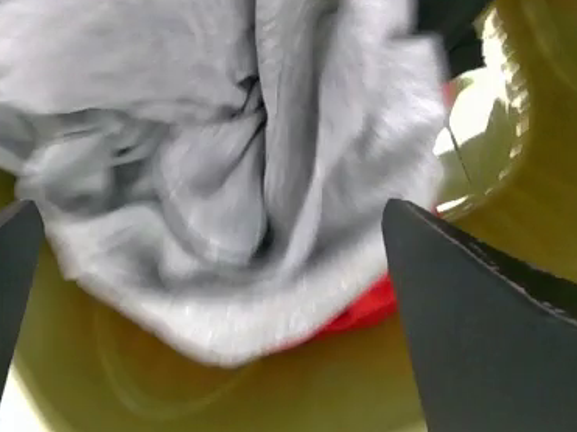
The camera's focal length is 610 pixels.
Question: At what distance from the camera does the grey garment near (207, 95) appear, in inches? Leave out the unit.
Answer: 7.9

